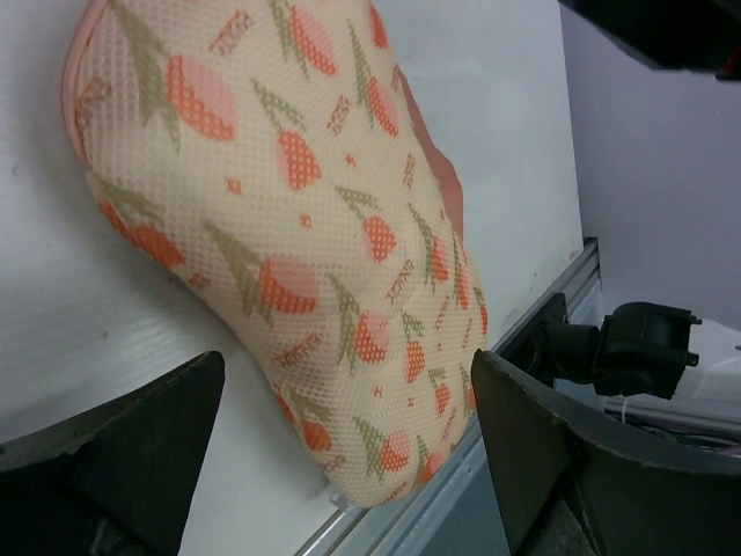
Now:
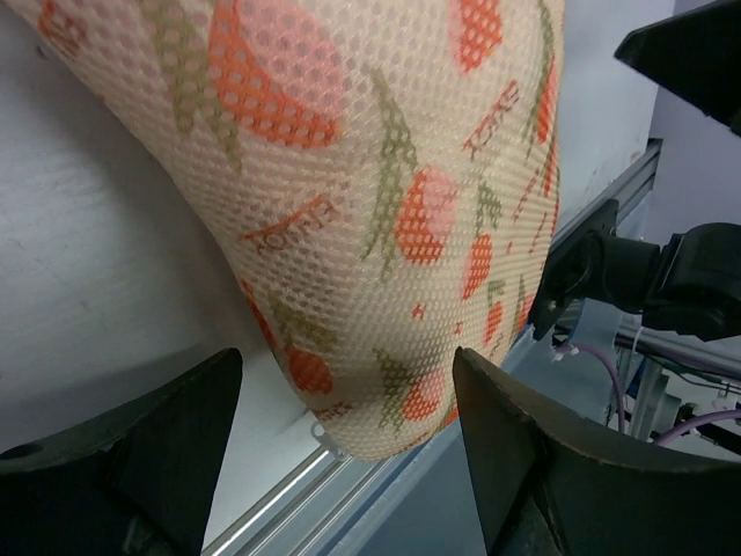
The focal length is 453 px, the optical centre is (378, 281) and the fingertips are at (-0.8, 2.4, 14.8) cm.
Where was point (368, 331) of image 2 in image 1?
[348, 406]
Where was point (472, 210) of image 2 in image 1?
[400, 328]
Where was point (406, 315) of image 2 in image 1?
[370, 394]
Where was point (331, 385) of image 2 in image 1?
[330, 444]
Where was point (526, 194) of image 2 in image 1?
[442, 312]
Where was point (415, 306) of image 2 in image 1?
[374, 388]
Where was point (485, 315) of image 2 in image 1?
[433, 393]
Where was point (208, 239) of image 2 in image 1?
[255, 361]
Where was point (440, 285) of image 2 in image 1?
[389, 374]
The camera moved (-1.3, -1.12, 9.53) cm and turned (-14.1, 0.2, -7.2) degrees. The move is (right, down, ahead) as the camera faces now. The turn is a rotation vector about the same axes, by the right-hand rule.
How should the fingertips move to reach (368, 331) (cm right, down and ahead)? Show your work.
Match in image 1: (348, 406)
Lens distortion: small
Without the rotation = (348, 406) rotated by (14.1, -0.2, 7.2) degrees = (339, 287)
Shift in y = 287 - 331 = -44 px
Pixels from centre = 287 - 281 = 6 px
Depth = (focal length · move down - pixels from centre · move ahead) / shift = (453 · (-1.12) - 6 · 9.53) / (-44) = (-507.36 - 57.18) / (-44) = -564.54 / (-44) = 12.8 cm
Right of the camera = (x - centre x) · depth / focal length = (368 - 378) · 12.8 / 453 = -0.3 cm
Down from the camera = (y - centre y) · depth / focal length = (331 - 281) · 12.8 / 453 = 1.4 cm
From the fingertips = (right, down, depth) - fingertips = (-0.3, 1.4, 12.8) - (-0.8, 2.4, 14.8) = (0.5, -1.0, -2.0) cm
Between the fingers? no
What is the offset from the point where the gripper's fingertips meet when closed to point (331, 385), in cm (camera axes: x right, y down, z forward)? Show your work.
Match in image 1: (330, 444)
Lens distortion: small
Without the rotation = (330, 444) rotated by (14.1, -0.2, 7.2) degrees = (319, 320)
Shift in y = 320 - 385 = -65 px
Pixels from centre = 320 - 281 = 39 px
Depth = (focal length · move down - pixels from centre · move ahead) / shift = (453 · (-1.12) - 39 · 9.53) / (-65) = (-507.36 - 371.67) / (-65) = -879.03 / (-65) = 13.5 cm
Right of the camera = (x - centre x) · depth / focal length = (331 - 378) · 13.5 / 453 = -1.4 cm
Down from the camera = (y - centre y) · depth / focal length = (385 - 281) · 13.5 / 453 = 3.1 cm
From the fingertips = (right, down, depth) - fingertips = (-1.4, 3.1, 13.5) - (-0.8, 2.4, 14.8) = (-0.6, 0.7, -1.3) cm
Between the fingers? yes
